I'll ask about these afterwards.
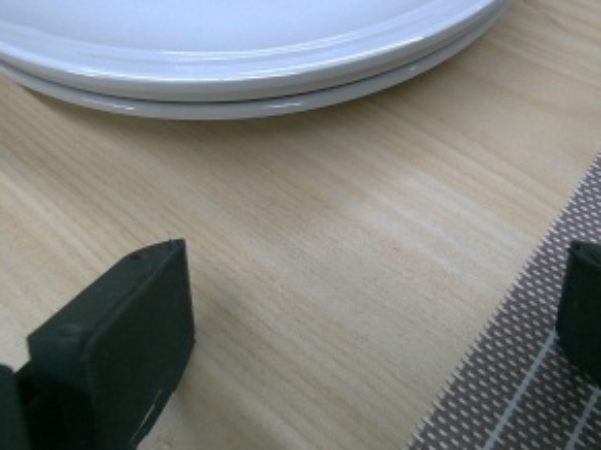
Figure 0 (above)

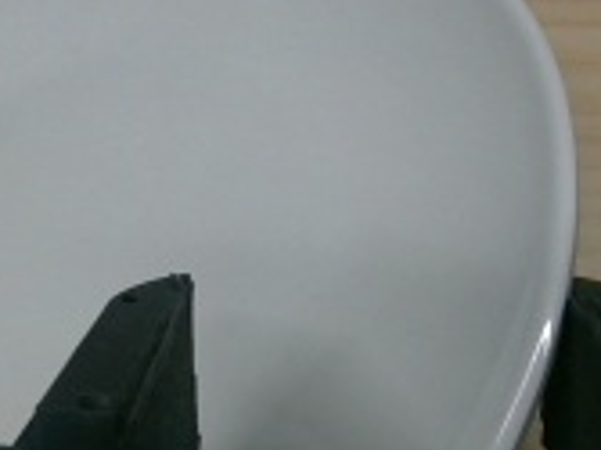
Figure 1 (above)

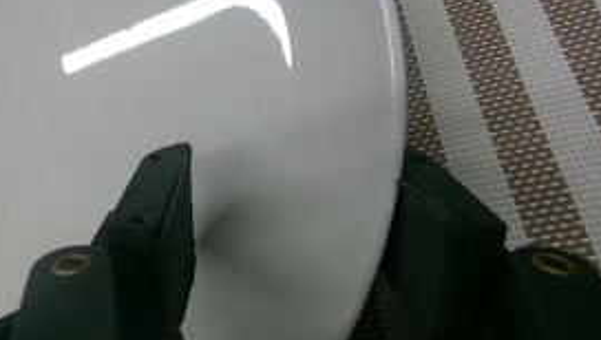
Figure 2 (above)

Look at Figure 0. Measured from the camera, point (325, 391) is 4 inches away.
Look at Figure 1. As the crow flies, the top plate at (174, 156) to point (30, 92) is 2 inches.
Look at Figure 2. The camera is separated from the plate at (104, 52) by 5 inches.
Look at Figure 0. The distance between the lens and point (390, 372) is 4 inches.
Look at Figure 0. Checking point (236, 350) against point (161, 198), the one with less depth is point (236, 350).
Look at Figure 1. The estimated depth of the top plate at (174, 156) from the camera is 7 inches.
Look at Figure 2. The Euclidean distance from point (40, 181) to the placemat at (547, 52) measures 5 inches.
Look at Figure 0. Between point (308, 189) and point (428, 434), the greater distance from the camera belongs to point (308, 189).
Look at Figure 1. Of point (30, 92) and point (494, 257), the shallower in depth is point (494, 257).
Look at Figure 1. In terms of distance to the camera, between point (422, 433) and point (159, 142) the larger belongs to point (159, 142).
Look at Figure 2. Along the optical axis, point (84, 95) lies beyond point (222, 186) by 1 inch.
